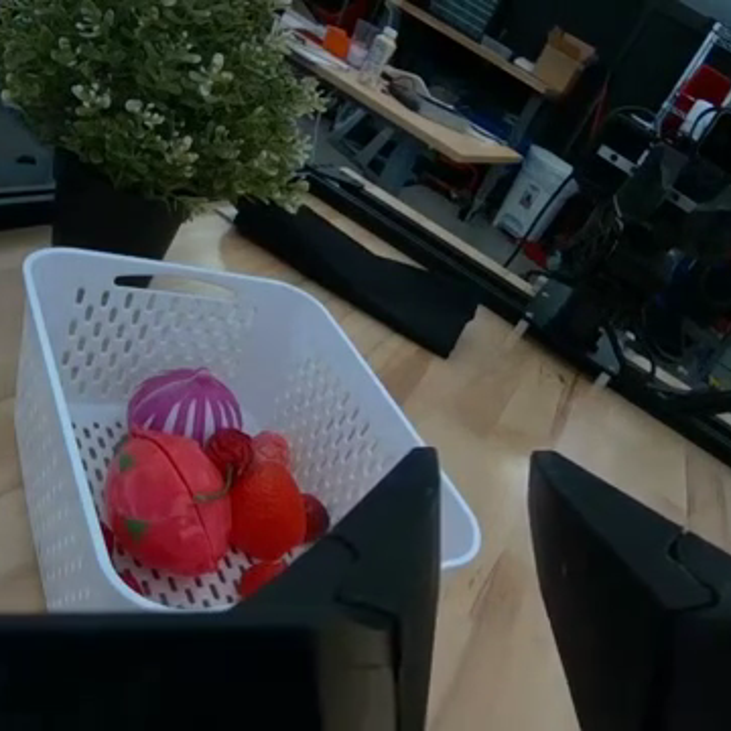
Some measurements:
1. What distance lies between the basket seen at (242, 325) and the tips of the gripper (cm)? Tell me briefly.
Distance from the fingertips to the basket: 27.6 centimetres.
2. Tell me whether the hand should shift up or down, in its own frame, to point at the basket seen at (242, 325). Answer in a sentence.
Shift down.
